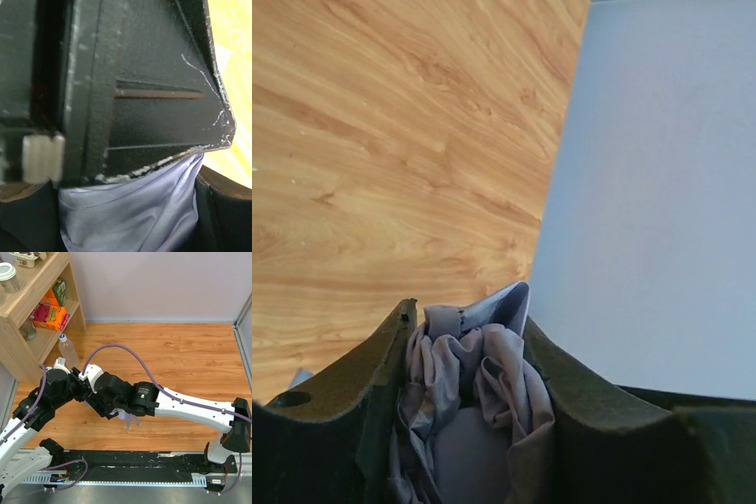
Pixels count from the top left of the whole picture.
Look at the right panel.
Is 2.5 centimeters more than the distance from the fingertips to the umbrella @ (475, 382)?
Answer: No.
